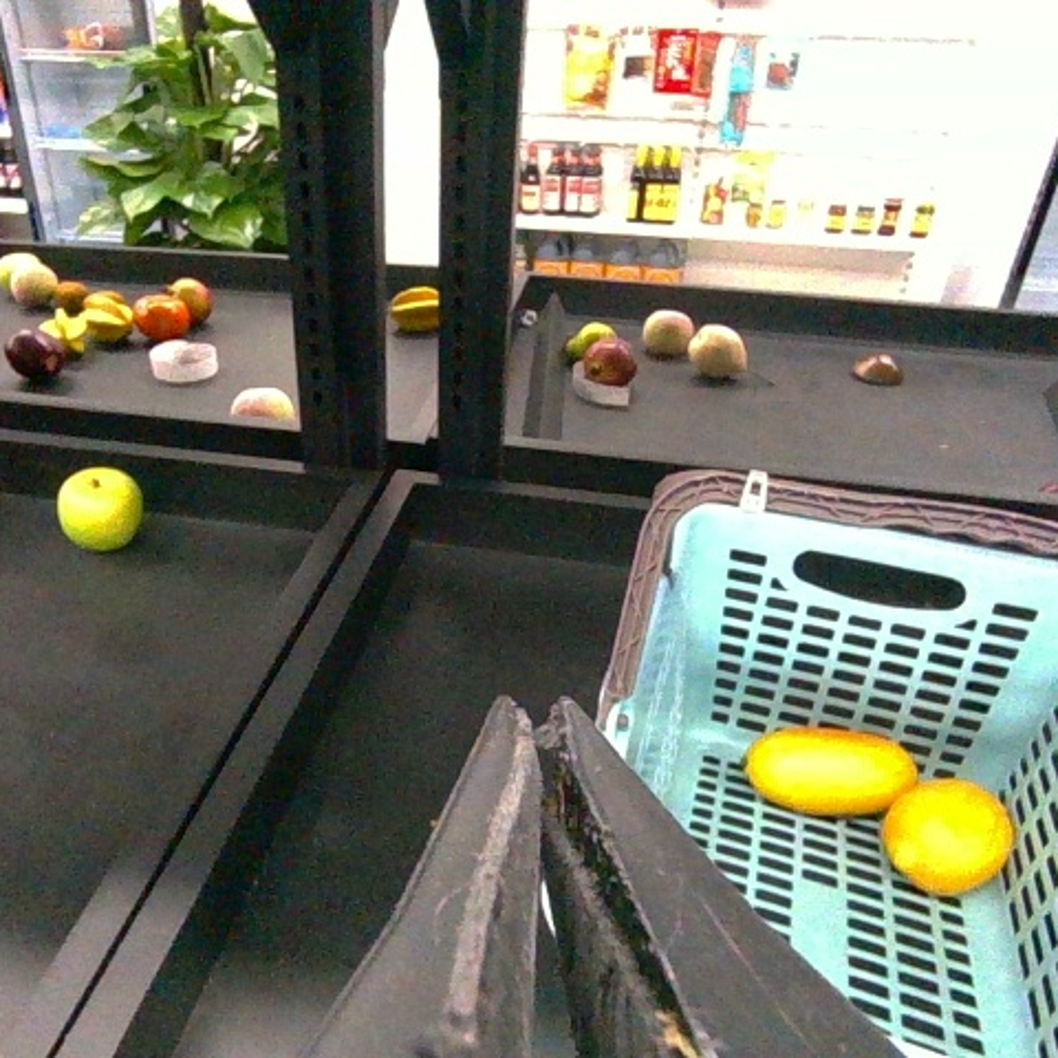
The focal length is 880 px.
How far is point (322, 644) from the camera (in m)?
0.668
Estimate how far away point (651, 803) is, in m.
0.076
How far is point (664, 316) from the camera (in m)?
1.420
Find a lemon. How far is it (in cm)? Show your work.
Position in the image: (948, 832)
Opposite edges: (907, 875), (988, 794)
Size in the image = √((988 - 907)² + (875 - 794)²) = 115 px
Actual size ≈ 7.3 cm
Distance = focal length × actual size / size in the image = 880 × 7.3 / 115 = 55.9 cm
